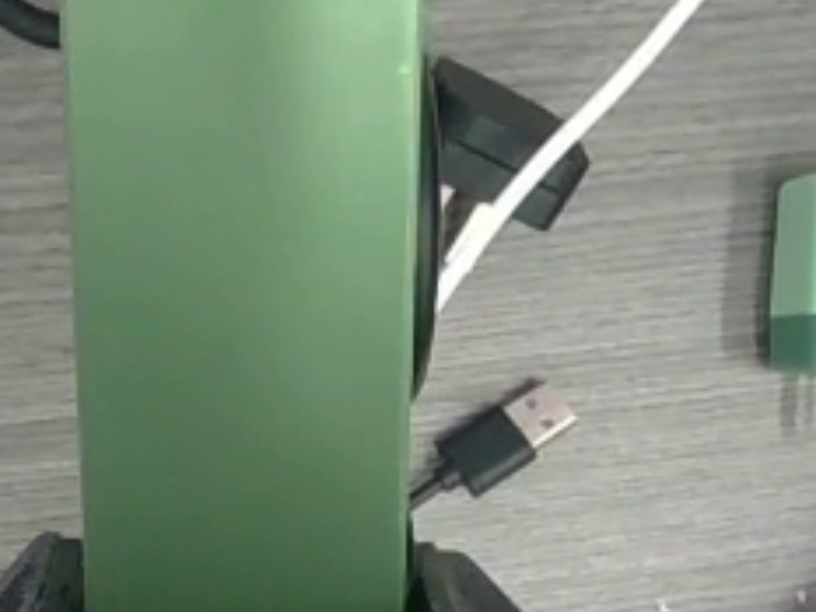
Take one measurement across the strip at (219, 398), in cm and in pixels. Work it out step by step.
True size ≈ 2.7 cm
Opposite edges: (78, 398), (411, 398)
Size in pixels = 411 − 78 = 333 px
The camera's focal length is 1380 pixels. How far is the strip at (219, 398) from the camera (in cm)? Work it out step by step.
Depth = focal length × true size / size in pixels = 1380 × 2.7 / 333 = 11.2 cm
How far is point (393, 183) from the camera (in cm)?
10.8
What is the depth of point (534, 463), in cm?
31.3
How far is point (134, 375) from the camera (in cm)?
11.1
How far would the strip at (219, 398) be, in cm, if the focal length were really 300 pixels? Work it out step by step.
Depth = focal length × true size / size in pixels = 300 × 2.7 / 333 = 2.4 cm
